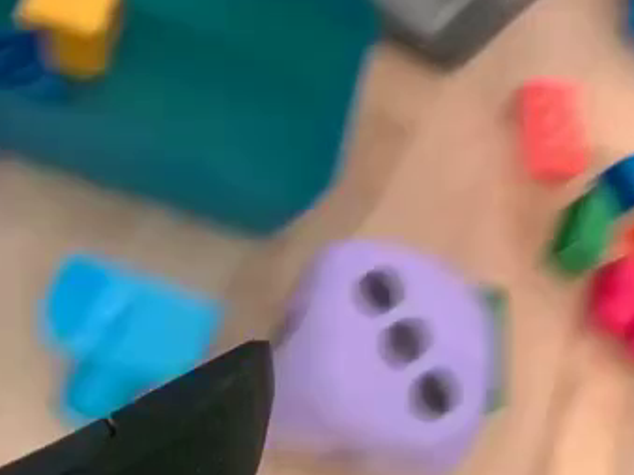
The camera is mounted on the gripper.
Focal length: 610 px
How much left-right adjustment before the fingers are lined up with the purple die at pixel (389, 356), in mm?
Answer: 17 to the left
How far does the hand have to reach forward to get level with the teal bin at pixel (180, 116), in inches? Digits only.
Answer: 8.4
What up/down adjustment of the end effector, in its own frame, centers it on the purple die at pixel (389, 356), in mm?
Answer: 57 down
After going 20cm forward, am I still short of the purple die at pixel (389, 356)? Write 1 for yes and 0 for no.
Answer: 0
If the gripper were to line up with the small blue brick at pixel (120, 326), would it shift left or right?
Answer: left
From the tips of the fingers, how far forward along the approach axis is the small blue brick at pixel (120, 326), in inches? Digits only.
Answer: 4.4
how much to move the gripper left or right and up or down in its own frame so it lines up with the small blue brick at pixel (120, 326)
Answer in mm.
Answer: 122 to the left / 51 down
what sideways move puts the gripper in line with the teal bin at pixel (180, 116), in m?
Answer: 0.126 to the left
